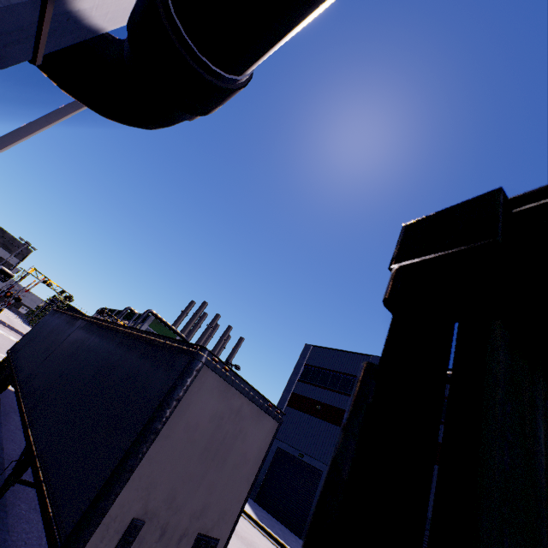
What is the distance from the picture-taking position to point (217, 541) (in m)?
4.51

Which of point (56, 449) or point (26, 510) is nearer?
point (56, 449)

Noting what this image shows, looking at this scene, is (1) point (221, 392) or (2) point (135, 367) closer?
(1) point (221, 392)

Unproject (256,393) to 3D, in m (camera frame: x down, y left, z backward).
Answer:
(2.31, 0.34, -5.29)

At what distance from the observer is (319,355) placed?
97.7 feet

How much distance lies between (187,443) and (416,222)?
4827 mm

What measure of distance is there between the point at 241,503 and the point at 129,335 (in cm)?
422

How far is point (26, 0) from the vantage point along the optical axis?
2.25m

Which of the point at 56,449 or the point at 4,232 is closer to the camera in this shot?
the point at 56,449

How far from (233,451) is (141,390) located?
6.29 feet

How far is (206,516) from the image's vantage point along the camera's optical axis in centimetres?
439

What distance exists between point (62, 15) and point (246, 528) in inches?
804

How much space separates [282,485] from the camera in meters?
22.9

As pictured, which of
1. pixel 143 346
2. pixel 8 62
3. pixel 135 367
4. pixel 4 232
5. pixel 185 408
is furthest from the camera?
pixel 4 232

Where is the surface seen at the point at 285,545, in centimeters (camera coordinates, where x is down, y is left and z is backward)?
(1496, -64, -1508)

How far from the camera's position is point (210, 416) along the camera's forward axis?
4.50m

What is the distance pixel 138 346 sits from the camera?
589 cm

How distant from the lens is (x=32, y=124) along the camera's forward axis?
18.0ft

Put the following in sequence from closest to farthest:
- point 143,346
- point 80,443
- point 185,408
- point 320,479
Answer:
point 185,408, point 80,443, point 143,346, point 320,479

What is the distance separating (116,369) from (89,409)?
81 cm

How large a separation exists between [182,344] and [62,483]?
2483 millimetres

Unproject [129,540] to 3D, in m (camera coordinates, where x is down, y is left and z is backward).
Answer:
(3.46, 1.87, -3.56)

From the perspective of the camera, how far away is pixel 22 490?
6535 mm
